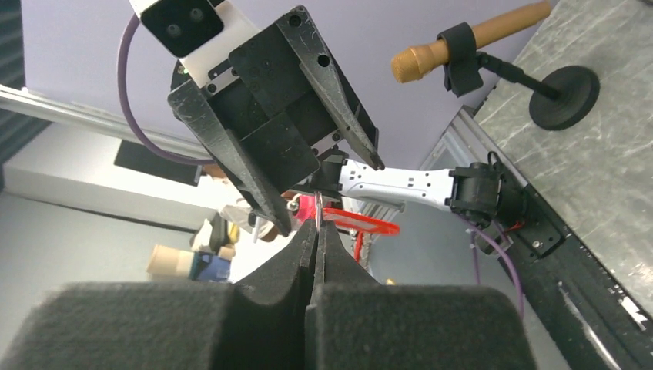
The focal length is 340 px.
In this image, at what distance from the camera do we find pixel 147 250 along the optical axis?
114.25 inches

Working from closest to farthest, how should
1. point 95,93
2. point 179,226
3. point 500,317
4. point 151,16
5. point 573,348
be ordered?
point 500,317, point 151,16, point 573,348, point 95,93, point 179,226

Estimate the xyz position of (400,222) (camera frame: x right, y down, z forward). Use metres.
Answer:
(0.185, 0.107, 0.917)

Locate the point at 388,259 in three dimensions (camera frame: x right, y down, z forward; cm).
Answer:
(15.5, 21.0, 92.5)

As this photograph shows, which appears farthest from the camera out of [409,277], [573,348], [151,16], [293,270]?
[409,277]

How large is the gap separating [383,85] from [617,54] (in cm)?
39.5

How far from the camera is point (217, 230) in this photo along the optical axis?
308.6cm

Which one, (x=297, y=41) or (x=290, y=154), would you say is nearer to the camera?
(x=297, y=41)

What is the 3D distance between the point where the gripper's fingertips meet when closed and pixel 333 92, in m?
0.088

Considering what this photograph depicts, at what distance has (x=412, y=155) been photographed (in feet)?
2.850

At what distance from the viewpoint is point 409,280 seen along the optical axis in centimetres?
81.5

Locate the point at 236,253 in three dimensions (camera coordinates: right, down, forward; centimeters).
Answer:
(-86.1, 62.8, 297.5)

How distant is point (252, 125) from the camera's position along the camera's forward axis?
9.59 inches

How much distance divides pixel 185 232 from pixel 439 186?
314.5 cm

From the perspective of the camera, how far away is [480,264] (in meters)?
0.631

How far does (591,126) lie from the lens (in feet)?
1.668

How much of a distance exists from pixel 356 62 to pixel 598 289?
55.7 cm

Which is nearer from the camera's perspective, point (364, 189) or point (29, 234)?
point (364, 189)

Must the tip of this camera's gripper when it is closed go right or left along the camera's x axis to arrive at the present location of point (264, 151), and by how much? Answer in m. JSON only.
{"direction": "left", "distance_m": 0.044}

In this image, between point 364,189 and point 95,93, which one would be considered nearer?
point 364,189

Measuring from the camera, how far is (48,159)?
2858mm

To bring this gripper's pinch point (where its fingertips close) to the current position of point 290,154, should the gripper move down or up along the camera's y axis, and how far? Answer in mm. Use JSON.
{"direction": "up", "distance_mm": 40}

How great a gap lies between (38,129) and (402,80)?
149.39 inches

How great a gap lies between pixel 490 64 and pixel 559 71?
0.537 feet

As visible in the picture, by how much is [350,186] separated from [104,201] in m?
3.160

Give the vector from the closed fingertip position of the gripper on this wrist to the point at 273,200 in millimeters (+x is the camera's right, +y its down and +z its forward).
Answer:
(-28, -9, 42)

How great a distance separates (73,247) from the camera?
2672mm
